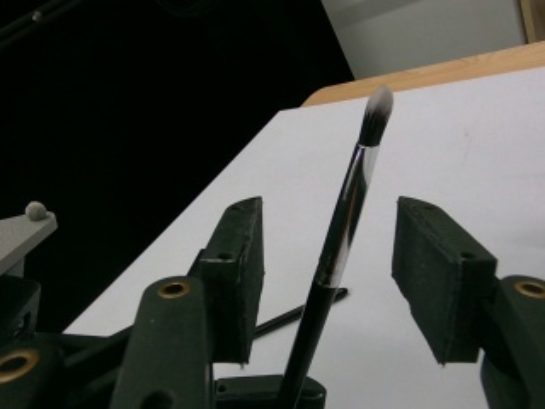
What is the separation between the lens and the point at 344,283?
27.4 cm

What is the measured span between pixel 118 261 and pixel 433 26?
1415 millimetres

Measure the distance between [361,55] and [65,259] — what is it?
4.637 feet

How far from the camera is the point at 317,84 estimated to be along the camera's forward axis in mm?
1585

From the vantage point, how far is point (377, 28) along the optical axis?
1.509m

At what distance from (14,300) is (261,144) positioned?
0.483 meters

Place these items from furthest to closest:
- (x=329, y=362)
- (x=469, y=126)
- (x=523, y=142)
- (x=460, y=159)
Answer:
(x=469, y=126), (x=460, y=159), (x=523, y=142), (x=329, y=362)

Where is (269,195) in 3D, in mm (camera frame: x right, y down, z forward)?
(-2, -11, 437)

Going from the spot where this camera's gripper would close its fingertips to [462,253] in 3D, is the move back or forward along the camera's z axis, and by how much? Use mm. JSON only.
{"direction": "back", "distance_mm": 42}

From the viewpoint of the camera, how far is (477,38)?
1295 mm

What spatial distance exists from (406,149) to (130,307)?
0.340 meters

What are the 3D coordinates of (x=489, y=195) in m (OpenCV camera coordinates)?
(0.157, -0.007, 0.256)

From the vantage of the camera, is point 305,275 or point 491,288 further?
point 305,275

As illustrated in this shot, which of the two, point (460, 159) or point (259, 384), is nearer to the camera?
point (259, 384)

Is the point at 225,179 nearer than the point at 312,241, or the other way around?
the point at 312,241

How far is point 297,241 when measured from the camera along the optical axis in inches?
13.54

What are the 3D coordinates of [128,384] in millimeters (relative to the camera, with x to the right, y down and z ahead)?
(-18, 23, 48)

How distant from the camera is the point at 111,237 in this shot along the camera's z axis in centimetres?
122.0

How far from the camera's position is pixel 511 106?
1.024 ft

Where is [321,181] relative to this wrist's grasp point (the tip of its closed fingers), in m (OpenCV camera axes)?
(0.037, -0.031, 0.287)

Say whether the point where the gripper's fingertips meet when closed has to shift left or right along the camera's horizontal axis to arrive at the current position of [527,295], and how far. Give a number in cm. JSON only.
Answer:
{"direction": "right", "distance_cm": 2.8}

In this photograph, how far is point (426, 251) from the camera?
80mm

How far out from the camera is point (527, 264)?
20.5 cm

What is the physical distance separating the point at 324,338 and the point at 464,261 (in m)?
0.199

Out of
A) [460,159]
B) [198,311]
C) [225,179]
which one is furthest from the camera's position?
[225,179]

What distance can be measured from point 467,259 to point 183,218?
48.5cm

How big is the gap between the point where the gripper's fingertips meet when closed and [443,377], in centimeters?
13.6
